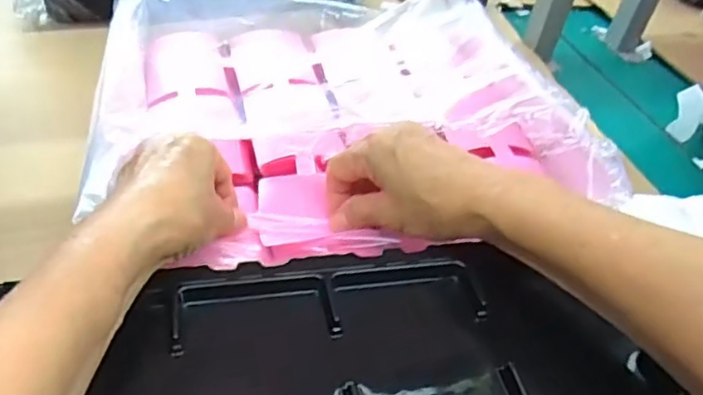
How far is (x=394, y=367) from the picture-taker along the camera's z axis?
1.311ft

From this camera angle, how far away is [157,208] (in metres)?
0.305

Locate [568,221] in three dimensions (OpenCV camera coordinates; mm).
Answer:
(106, 12, 313)

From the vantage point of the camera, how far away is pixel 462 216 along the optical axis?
35.0cm

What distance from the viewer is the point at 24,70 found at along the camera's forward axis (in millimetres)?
630

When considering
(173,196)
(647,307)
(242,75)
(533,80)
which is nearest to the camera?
(647,307)

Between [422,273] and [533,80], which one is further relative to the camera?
[533,80]

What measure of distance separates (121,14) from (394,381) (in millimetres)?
346

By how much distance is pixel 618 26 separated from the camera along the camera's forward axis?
2.734 ft

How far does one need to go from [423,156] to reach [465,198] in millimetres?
39

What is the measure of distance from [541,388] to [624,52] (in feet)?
1.966

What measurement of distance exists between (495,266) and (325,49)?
0.965 ft

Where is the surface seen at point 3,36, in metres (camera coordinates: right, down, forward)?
(-0.380, -0.175, 0.667)

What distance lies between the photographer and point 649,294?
0.280 meters

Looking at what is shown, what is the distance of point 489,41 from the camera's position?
21.76 inches

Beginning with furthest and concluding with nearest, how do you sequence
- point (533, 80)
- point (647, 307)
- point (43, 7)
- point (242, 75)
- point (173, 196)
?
point (43, 7)
point (242, 75)
point (533, 80)
point (173, 196)
point (647, 307)

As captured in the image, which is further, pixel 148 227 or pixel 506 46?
pixel 506 46

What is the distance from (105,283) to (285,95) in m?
0.298

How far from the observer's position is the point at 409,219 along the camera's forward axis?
1.235 ft

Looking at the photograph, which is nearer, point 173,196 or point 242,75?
point 173,196

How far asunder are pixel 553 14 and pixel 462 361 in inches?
19.74

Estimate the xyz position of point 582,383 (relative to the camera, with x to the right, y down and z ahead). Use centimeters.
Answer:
(13.2, 10.7, 36.5)

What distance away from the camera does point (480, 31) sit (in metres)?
0.564
